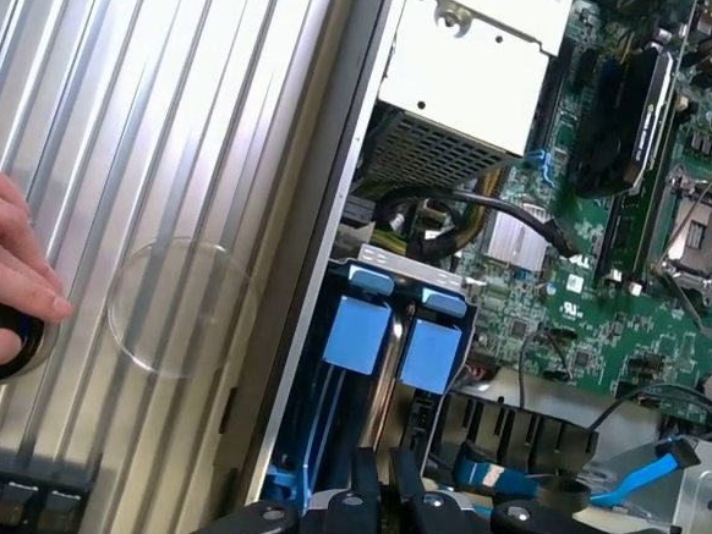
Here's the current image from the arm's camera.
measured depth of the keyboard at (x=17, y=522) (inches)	10.4
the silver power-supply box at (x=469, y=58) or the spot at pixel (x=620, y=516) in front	silver power-supply box at (x=469, y=58)
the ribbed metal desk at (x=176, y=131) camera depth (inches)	12.9
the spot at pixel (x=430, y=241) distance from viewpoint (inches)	10.6
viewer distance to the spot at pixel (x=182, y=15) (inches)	13.0
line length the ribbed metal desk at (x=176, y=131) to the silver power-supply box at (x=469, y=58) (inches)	8.5
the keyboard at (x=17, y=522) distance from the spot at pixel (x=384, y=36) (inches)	12.6
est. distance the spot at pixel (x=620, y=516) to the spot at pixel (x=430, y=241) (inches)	7.8
